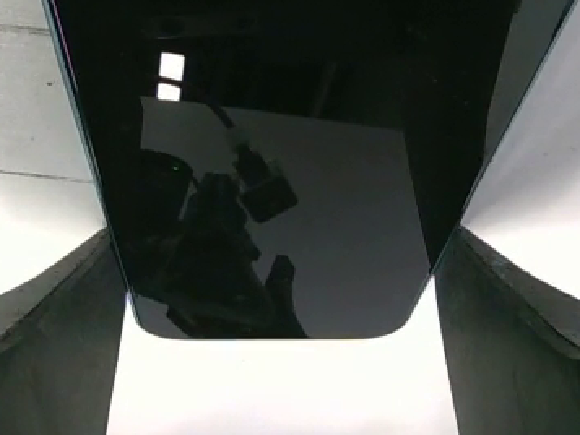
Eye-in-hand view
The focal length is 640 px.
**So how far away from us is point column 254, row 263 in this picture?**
I'd estimate 140 millimetres.

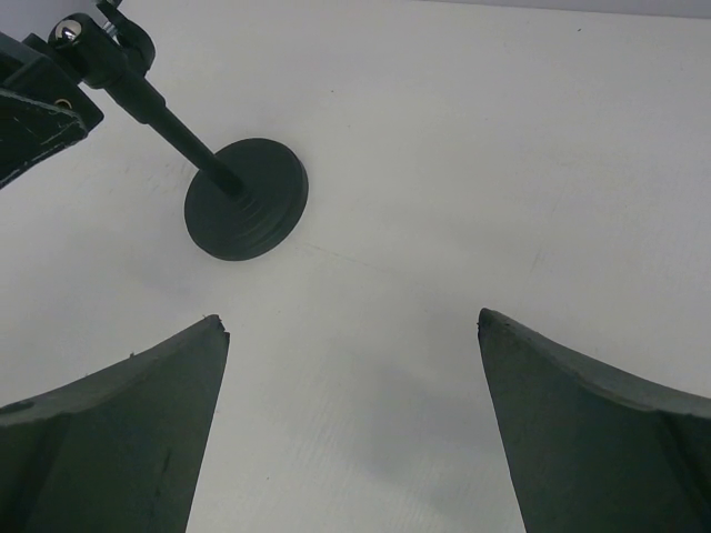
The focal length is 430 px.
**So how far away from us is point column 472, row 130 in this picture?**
I'd estimate 329 millimetres.

